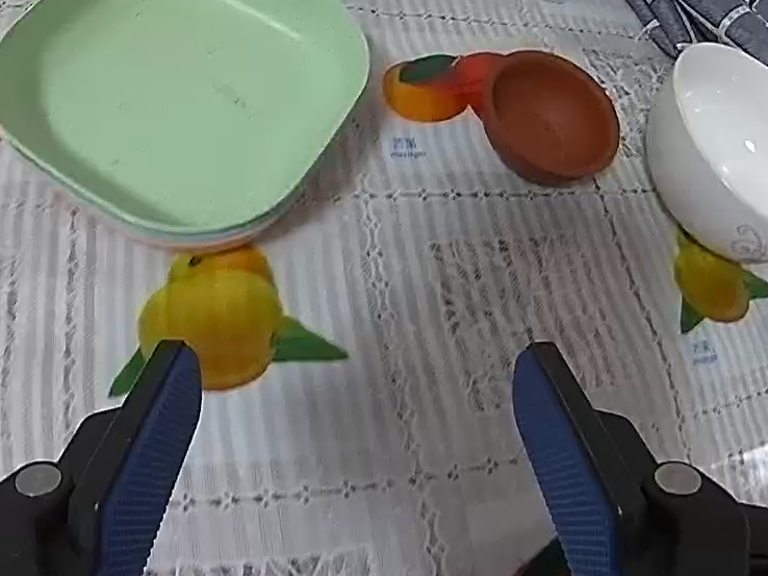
Prompt: How wide is the brown bowl near 549,122, for grasping purposes? A rough figure will do. Tell me briefly.
Response: Around 70 millimeters across.

Prompt: what depth is the white bowl near 745,165 at
A rough figure will do. Tell me briefly.
Response: The depth is 318 millimeters.

Prompt: How far is the green square plate near 179,80 from where the picture was taken? A rough figure will do. Tell me briefly.
Response: It's roughly 271 millimeters from the lens.

Prompt: Camera distance of the brown bowl near 549,122? A rough figure will do. Tell me briefly.
Response: I'd say 310 millimeters.

